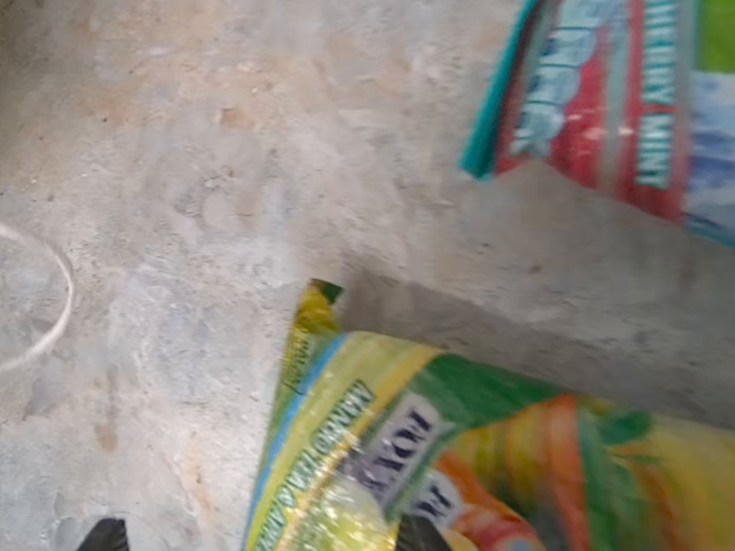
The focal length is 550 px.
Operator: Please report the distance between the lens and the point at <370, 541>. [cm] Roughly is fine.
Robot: Somewhere near 14 cm.
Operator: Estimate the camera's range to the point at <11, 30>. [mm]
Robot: 213 mm or so.
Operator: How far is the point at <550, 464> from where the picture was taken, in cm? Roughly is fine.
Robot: About 14 cm.
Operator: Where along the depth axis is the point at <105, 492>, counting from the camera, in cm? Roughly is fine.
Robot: I'd say 20 cm.
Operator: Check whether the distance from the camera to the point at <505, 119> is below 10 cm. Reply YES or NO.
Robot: NO.
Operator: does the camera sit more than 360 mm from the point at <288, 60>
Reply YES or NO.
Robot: NO.
